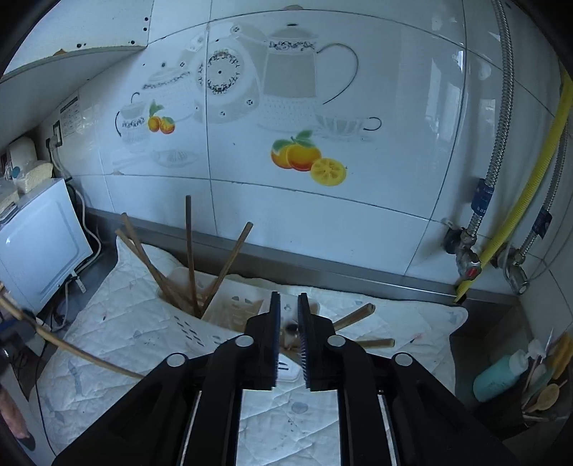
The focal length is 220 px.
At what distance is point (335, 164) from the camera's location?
0.854 ft

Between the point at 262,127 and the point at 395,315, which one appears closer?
the point at 262,127

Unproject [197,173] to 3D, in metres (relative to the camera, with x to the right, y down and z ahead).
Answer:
(-0.141, -0.112, 0.318)

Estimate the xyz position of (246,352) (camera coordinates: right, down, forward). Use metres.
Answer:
(-0.014, 0.039, 0.073)

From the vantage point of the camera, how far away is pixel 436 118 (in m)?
0.184

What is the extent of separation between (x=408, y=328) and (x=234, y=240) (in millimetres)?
357

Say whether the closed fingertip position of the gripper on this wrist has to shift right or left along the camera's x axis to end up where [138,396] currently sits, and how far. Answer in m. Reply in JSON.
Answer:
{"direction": "left", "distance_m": 0.047}

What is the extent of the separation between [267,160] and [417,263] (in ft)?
0.907

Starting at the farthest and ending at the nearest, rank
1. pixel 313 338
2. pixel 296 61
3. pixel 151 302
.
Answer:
1. pixel 151 302
2. pixel 296 61
3. pixel 313 338

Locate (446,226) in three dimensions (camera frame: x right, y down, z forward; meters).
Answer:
(0.232, -0.025, 0.258)

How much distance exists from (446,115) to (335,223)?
218 mm

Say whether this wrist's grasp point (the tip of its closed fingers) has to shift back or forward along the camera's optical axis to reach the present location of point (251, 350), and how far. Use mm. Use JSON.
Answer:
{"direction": "back", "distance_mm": 54}

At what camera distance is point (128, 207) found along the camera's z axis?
0.414 meters

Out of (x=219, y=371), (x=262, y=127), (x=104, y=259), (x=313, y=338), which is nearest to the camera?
(x=219, y=371)

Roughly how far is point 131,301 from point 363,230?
0.467m

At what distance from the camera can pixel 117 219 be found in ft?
1.408

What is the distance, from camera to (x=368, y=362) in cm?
6.5

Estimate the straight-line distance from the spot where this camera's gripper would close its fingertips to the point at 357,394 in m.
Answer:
0.081

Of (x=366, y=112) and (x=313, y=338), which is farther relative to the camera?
(x=366, y=112)

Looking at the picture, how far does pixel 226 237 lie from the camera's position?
0.383 metres

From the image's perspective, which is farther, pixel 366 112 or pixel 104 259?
pixel 104 259

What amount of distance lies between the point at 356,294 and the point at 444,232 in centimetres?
17.1

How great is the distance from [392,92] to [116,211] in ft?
2.020

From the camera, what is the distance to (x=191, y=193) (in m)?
0.344

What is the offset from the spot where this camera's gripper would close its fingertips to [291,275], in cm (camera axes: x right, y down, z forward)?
(0.8, 1.5, 23.0)

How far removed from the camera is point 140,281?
0.418 metres

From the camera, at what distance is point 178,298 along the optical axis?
0.255m
